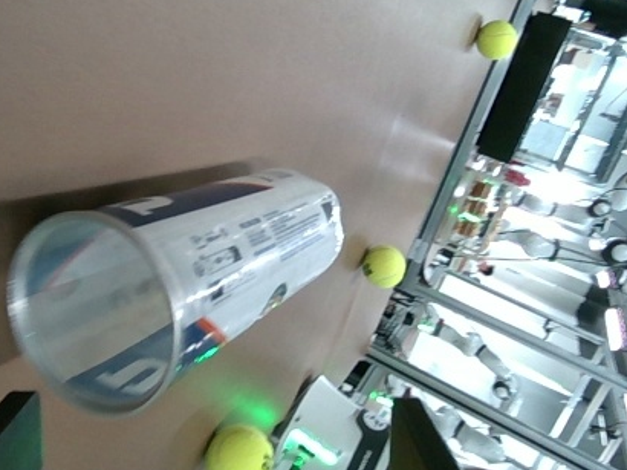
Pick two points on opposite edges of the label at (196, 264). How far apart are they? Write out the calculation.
True size ≈ 6.7 cm
Endpoints: (181, 193), (215, 352)
Size in pixels = √((215 - 181)² + (352 - 193)²) = 163 px
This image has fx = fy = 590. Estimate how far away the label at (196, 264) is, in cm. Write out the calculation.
Distance = focal length × true size / size in pixels = 590 × 6.7 / 163 = 24.3 cm
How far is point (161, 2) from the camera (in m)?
0.238
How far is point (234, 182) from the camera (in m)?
0.296
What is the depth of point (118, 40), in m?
0.225
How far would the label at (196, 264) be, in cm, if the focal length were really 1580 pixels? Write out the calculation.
Distance = focal length × true size / size in pixels = 1580 × 6.7 / 163 = 64.9 cm
